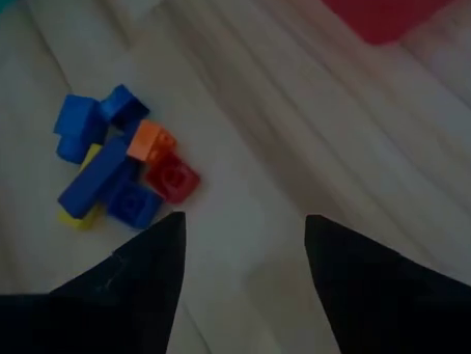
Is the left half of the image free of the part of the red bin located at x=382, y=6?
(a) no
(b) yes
(b)
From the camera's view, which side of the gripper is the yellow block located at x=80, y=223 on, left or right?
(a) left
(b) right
(a)
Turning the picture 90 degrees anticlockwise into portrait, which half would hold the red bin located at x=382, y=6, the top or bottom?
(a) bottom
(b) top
(b)
